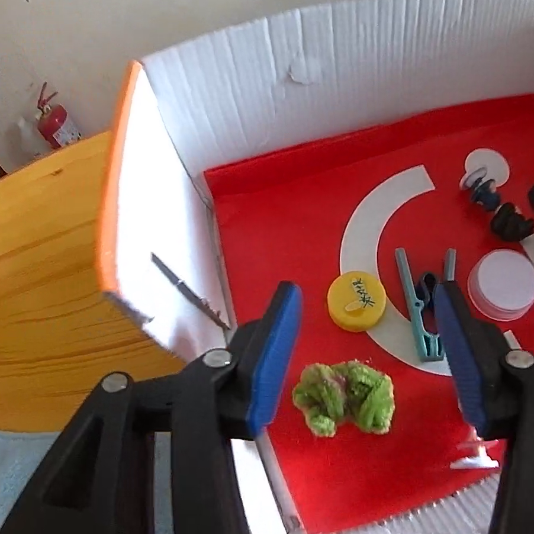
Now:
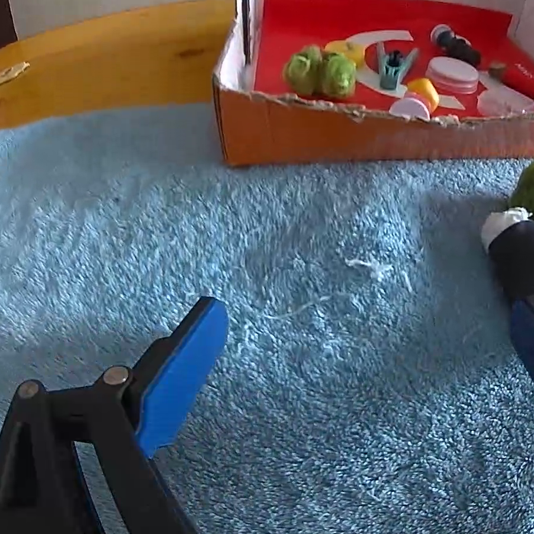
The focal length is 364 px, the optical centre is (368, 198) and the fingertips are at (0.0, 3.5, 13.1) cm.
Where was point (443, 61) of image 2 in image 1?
[493, 270]
